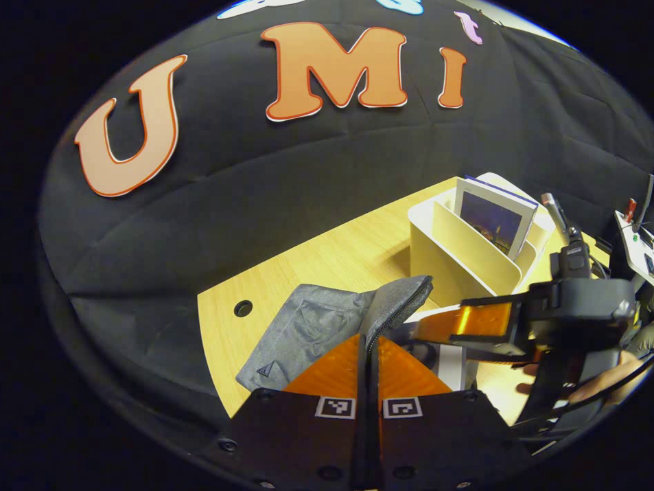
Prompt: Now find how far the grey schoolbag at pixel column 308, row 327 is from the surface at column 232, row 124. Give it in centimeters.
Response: 46.6 cm

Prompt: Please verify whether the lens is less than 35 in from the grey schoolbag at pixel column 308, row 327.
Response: yes

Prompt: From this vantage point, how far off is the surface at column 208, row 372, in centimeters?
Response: 41.6 cm

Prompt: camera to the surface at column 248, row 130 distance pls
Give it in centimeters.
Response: 36.3 cm

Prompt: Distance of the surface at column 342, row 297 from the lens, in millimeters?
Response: 436 mm

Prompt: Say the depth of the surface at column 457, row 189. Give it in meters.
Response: 0.366 m

